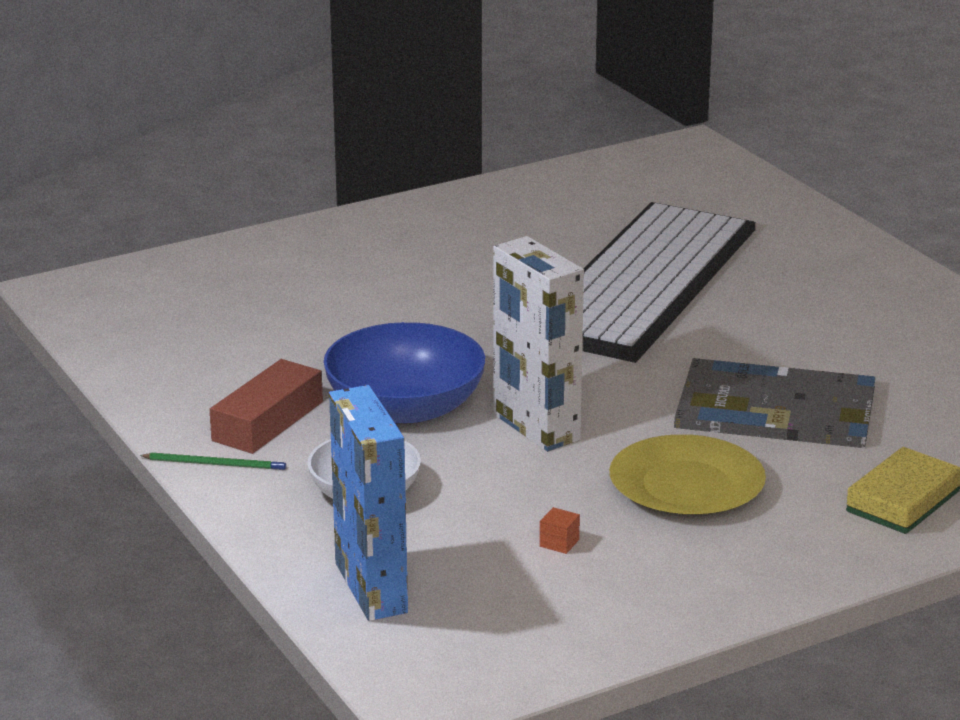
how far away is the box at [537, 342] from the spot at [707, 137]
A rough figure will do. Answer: about 3 feet
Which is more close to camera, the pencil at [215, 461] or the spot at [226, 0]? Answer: the pencil at [215, 461]
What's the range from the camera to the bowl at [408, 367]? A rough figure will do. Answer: about 8 feet
